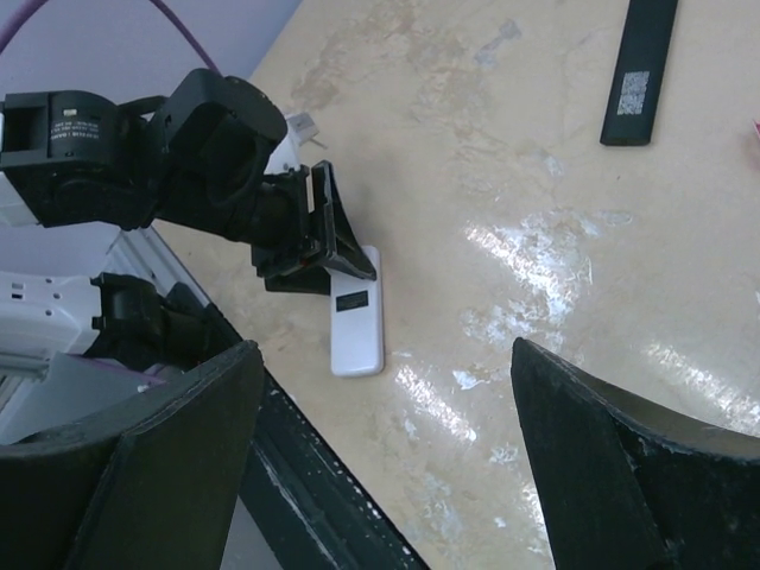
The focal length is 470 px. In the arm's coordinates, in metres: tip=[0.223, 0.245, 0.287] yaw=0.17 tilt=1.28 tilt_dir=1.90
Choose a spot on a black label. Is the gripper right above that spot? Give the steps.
Black label: pixel (349, 302)
Going straight down, the gripper lands at: (550, 418)
Gap right in the image ≈ -0.179 m
Gap up in the image ≈ 0.121 m
Image right, in the arm's axes = (cos(yaw), sin(yaw)) = (cos(0.17), sin(0.17)) = (0.986, 0.169)
Image up, in the arm's axes = (-sin(yaw), cos(yaw)) = (-0.169, 0.986)
Move = gap right × image right + gap up × image up = -0.179 × (0.986, 0.169) + 0.121 × (-0.169, 0.986) = (-0.197, 0.089) m
Goal = tip + move = (0.223, 0.245) + (-0.197, 0.089) = (0.026, 0.334) m
Distance to move = √((-0.197)² + 0.089²) = 0.216 m
Lined up (within 0.02 m)? 0.216 ≥ 0.02, so no
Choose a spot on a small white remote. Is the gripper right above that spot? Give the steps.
Small white remote: pixel (358, 347)
Going straight down, the gripper lands at: (550, 418)
Gap right in the image ≈ -0.171 m
Gap up in the image ≈ 0.074 m
Image right, in the arm's axes = (cos(yaw), sin(yaw)) = (cos(0.17), sin(0.17)) = (0.986, 0.169)
Image up, in the arm's axes = (-sin(yaw), cos(yaw)) = (-0.169, 0.986)
Move = gap right × image right + gap up × image up = -0.171 × (0.986, 0.169) + 0.074 × (-0.169, 0.986) = (-0.181, 0.044) m
Goal = tip + move = (0.223, 0.245) + (-0.181, 0.044) = (0.042, 0.289) m
Distance to move = √((-0.181)² + 0.044²) = 0.186 m
Lined up (within 0.02 m)? 0.186 ≥ 0.02, so no
